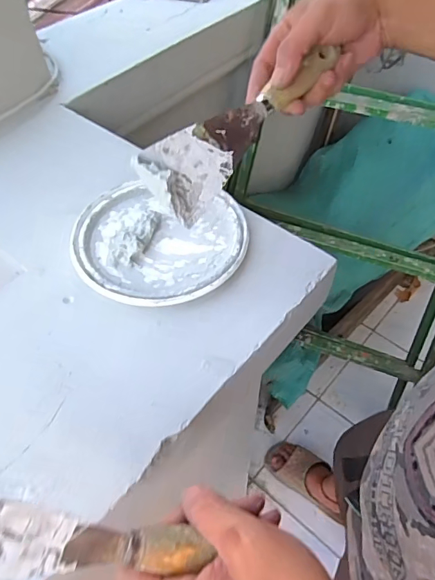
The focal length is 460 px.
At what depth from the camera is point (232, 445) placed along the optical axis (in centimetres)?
124.6

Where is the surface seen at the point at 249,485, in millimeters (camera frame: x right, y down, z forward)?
(85, 510, 1196)

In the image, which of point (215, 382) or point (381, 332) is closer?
point (215, 382)

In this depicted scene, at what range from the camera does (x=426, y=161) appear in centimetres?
125.9

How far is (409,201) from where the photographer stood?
1.288m

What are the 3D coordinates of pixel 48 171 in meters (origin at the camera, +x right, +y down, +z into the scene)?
(-0.213, -0.150, 0.578)

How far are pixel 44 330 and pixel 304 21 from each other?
1.101 ft

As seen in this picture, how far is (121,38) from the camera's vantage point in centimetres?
76.4

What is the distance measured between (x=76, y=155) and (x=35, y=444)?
0.379 metres

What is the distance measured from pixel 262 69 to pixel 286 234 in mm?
165

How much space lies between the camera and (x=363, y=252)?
39.62 inches

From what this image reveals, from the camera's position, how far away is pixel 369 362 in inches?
46.09

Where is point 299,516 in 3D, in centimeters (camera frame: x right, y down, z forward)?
(20.6, 56.9, 114.9)

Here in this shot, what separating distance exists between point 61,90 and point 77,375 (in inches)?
18.65

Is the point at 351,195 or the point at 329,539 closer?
the point at 329,539

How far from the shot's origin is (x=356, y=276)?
4.227 ft

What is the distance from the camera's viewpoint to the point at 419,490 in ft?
0.930

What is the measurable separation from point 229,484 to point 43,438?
0.932 metres

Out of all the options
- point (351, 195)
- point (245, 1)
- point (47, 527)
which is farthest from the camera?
point (351, 195)

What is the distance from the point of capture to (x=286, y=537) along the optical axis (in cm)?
23.7

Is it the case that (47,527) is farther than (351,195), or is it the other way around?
(351,195)

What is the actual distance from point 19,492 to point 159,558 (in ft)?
0.484

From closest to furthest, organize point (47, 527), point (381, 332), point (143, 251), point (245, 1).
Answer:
1. point (47, 527)
2. point (143, 251)
3. point (245, 1)
4. point (381, 332)
